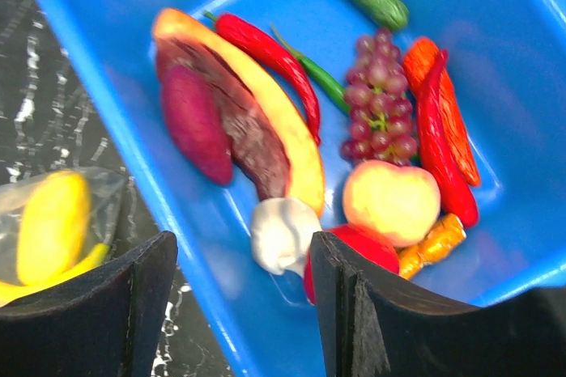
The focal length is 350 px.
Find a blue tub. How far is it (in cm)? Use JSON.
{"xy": [527, 52], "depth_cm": 25.1}
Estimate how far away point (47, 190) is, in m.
0.33
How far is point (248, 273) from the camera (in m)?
0.31
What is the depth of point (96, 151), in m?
0.38
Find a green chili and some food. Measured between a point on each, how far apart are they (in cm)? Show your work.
Green chili: pixel (331, 86), depth ~ 34.0 cm
Food: pixel (391, 194), depth ~ 27.6 cm
Gap across the image ~ 11.0 cm
Depth gap = 34.0 - 27.6 = 6.4 cm
Straight-line distance = sqrt(gap across the image**2 + depth gap**2) = sqrt(11.0**2 + 6.4**2) = 12.7 cm
